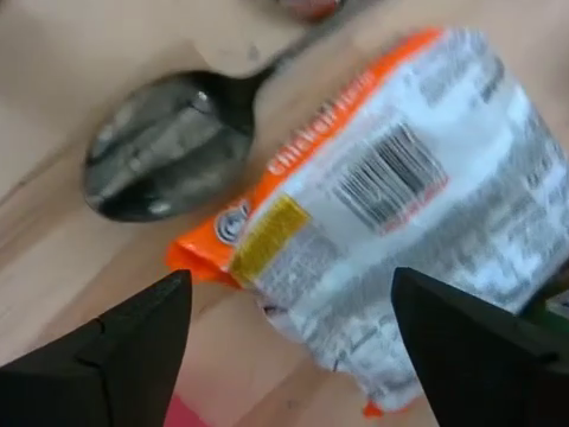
For the fingers to line up with the orange-and-white noodle packet at (410, 202), the hand should shift 1.5 inches to the right.
To be level with the orange-and-white noodle packet at (410, 202), the gripper must still advance 0.8 inches.
In the tool frame, the orange-and-white noodle packet at (410, 202)'s up/down displacement from the approach line is 0.7 inches up.
